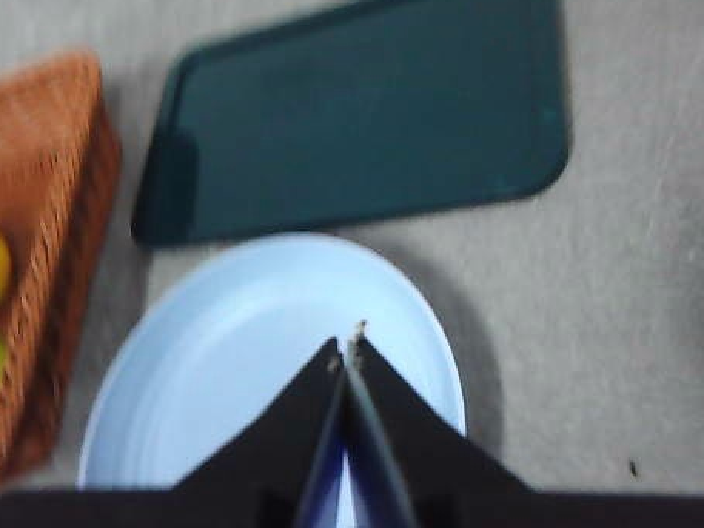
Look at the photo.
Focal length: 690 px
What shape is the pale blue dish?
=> Round.
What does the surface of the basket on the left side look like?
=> It has a woven, ridged texture.
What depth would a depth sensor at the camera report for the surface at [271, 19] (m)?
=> approximately 0.461 m
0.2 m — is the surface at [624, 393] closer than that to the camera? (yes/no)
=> no
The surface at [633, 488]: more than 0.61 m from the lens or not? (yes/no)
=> no
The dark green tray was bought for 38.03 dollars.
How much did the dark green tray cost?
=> The dark green tray cost 38.03 dollars.
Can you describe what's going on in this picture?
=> A dark gripper reaches in from the bottom edge, over a pale dish on a grey surface. Behind the dish lies a dark green tray, and on the left is part of an orange-brown basket with something yellow in it. The picture is rather blurry.
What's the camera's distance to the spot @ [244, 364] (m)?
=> approximately 0.367 m
